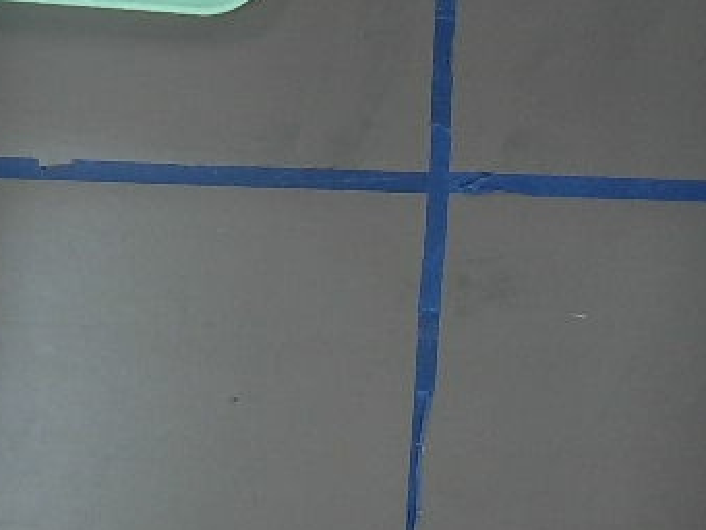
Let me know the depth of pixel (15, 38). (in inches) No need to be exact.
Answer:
It's 17 inches away.
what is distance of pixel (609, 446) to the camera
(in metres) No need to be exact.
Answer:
Estimated at 0.48 metres.
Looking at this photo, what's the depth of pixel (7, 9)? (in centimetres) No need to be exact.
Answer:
The depth is 43 centimetres.
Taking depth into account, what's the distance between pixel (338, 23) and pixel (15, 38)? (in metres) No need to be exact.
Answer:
Roughly 0.15 metres in a straight line.
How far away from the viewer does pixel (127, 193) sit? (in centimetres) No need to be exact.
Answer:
It's about 45 centimetres away.
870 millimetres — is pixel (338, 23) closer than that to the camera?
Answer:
yes
